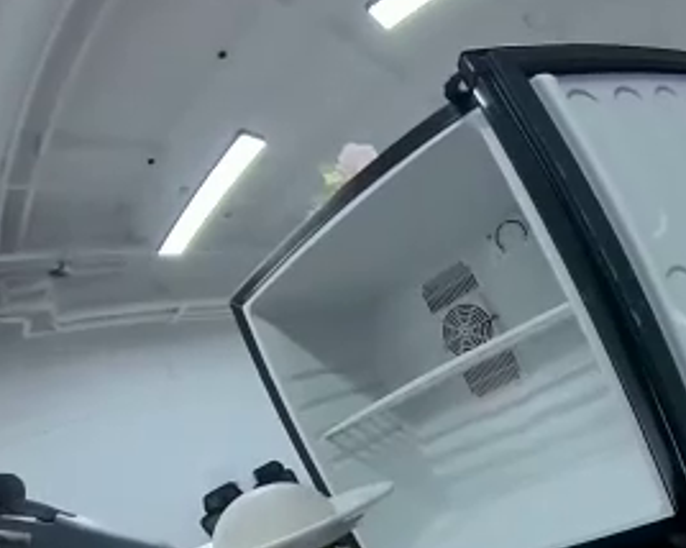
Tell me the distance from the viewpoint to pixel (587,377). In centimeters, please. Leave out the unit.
44.5

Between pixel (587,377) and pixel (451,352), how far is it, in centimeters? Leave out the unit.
21.4

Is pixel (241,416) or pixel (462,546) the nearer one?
pixel (462,546)

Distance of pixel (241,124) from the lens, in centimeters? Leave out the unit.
356.5

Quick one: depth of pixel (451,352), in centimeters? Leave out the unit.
58.1

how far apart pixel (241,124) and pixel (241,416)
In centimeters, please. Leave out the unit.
279.7

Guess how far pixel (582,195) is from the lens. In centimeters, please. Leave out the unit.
25.9

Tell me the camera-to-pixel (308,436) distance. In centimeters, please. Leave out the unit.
49.7

